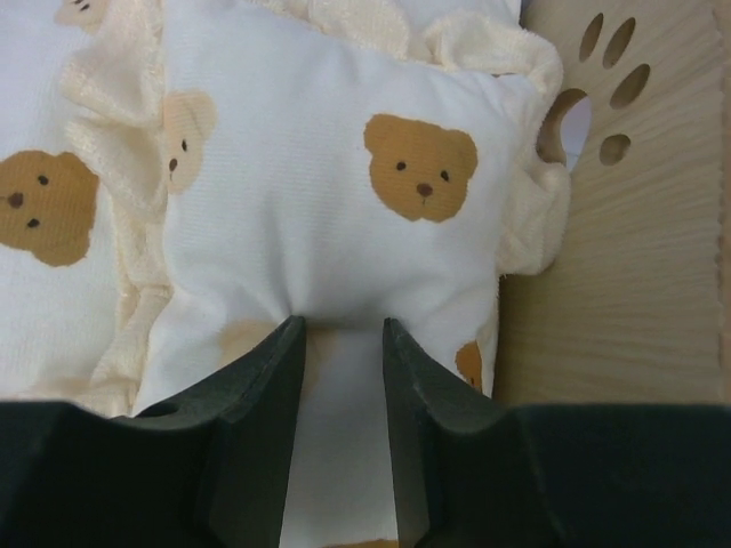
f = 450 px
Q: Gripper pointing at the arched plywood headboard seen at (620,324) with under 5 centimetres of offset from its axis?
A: no
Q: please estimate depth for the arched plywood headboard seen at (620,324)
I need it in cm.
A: 15.1 centimetres
